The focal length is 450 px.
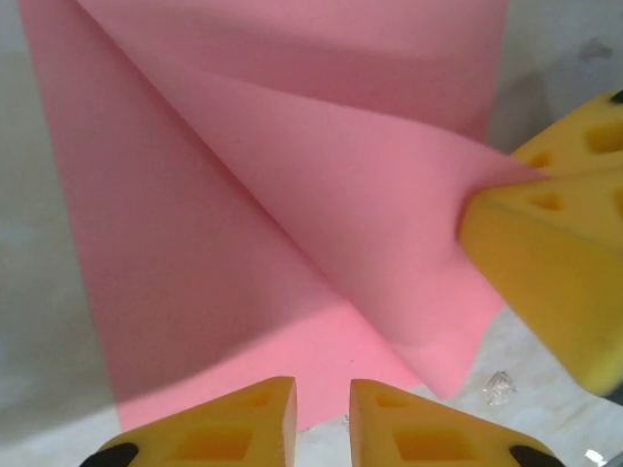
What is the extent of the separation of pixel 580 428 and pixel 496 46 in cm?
18.9

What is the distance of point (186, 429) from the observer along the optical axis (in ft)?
0.23

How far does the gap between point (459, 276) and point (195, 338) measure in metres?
0.06

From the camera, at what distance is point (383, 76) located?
9.5cm

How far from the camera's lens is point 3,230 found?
0.07 m

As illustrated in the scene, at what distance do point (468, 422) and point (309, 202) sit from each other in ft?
0.16

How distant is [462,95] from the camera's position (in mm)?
106

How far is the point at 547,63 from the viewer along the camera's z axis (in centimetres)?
11.5

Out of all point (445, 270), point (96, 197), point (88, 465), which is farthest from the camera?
point (445, 270)

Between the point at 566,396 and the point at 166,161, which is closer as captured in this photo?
the point at 166,161

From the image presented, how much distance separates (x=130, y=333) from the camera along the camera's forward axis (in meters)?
0.09

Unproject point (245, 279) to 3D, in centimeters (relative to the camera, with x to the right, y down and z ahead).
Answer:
(-1.5, 1.0, 9.9)

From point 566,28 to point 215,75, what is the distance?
0.09m

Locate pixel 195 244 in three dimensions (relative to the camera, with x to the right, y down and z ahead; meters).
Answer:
(-0.023, 0.002, 0.091)

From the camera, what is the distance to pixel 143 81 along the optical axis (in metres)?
0.08

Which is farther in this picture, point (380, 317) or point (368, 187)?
point (380, 317)

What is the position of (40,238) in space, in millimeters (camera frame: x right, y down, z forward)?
(-47, 1, 78)

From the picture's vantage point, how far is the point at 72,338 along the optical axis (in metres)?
0.09

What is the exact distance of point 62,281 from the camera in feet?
0.27

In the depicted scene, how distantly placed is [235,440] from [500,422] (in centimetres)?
13.6

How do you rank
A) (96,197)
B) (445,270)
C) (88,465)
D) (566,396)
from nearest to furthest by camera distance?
(88,465) < (96,197) < (445,270) < (566,396)

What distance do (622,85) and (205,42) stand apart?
0.12 metres

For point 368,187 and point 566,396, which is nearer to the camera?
point 368,187
